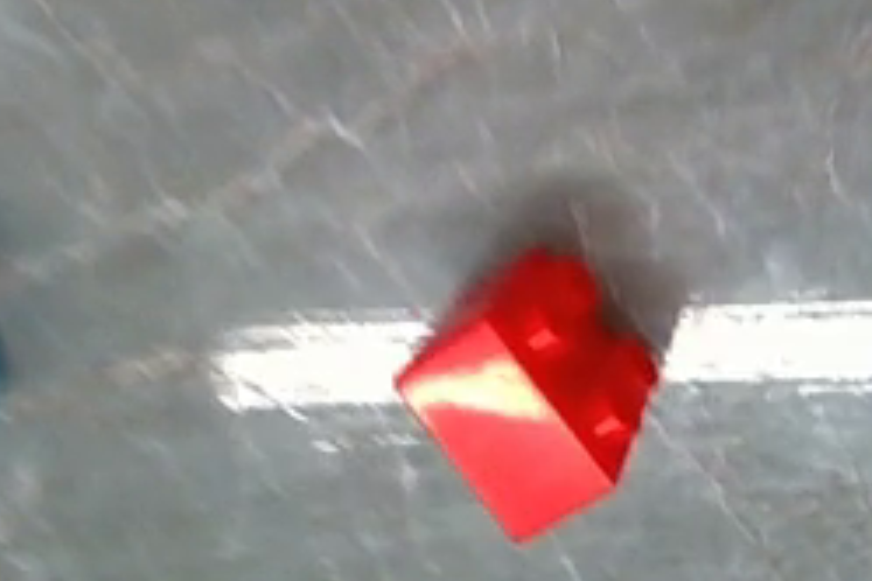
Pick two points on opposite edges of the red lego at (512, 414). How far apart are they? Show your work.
Actual size ≈ 3.3 cm
Endpoints: (454, 459), (617, 333)
Size in the image = √((617 − 454)² + (459 − 333)²) = 206 px
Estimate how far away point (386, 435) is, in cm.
23.9
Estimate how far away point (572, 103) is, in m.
0.216
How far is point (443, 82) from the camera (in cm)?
22.1
